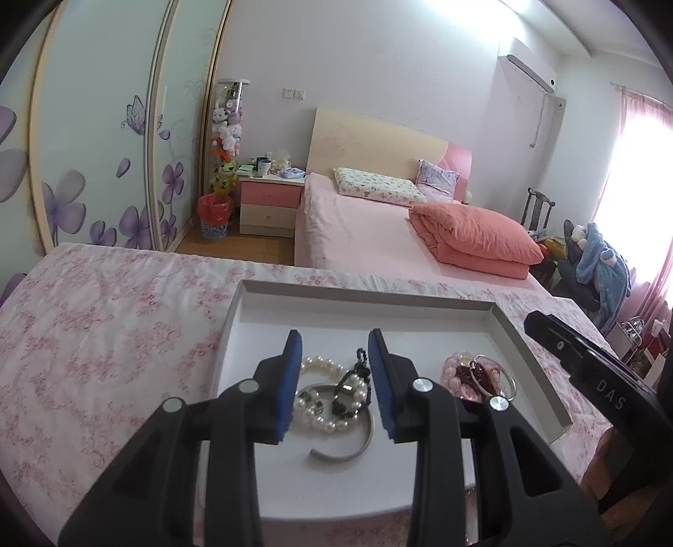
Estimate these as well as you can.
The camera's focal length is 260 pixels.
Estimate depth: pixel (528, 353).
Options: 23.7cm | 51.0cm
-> 23.7cm
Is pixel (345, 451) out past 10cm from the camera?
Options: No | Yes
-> Yes
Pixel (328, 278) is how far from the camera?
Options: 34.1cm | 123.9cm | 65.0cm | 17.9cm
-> 34.1cm
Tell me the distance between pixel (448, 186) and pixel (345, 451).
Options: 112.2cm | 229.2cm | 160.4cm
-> 229.2cm
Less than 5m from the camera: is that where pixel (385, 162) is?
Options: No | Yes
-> Yes
